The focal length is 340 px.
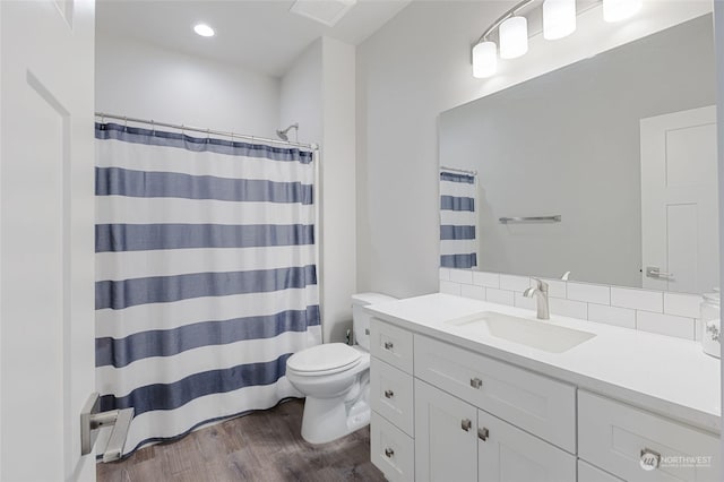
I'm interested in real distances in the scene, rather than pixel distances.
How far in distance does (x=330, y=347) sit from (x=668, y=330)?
1635mm

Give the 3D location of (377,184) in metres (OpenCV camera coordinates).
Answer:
(0.11, -0.40, 2.42)

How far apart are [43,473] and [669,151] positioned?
5.64 ft

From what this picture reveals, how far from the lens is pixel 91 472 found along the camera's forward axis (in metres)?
0.63

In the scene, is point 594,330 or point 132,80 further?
point 132,80

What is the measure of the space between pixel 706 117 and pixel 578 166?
0.39 meters

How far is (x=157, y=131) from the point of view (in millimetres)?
1983

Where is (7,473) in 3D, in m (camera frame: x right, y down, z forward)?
(-0.35, 0.23, 0.33)

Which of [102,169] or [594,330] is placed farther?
[102,169]

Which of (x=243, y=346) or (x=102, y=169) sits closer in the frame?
(x=102, y=169)

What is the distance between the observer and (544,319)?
1375 mm

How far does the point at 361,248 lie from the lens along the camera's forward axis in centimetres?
261

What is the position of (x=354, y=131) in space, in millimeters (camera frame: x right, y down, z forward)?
(-58, -856, 2645)

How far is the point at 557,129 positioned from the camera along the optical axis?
4.76ft

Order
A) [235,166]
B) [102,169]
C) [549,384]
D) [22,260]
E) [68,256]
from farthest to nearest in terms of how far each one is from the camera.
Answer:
1. [235,166]
2. [102,169]
3. [549,384]
4. [68,256]
5. [22,260]

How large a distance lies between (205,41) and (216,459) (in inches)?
111

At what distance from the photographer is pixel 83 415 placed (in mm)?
549

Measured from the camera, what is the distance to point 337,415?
2006 mm

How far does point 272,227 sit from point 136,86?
61.1 inches

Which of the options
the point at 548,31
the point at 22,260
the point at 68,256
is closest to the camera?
the point at 22,260

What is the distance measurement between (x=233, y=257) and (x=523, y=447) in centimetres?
187

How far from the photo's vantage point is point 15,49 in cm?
35

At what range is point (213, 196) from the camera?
7.06 ft
